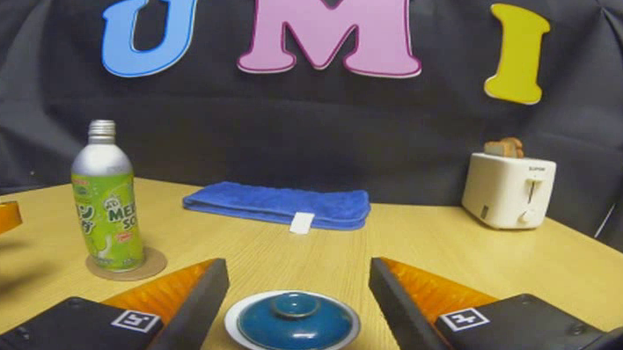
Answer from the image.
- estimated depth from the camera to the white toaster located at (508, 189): 37.0 cm.
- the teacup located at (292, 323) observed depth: 12.4 cm.
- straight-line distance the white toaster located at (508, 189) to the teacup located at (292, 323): 44.2 cm.
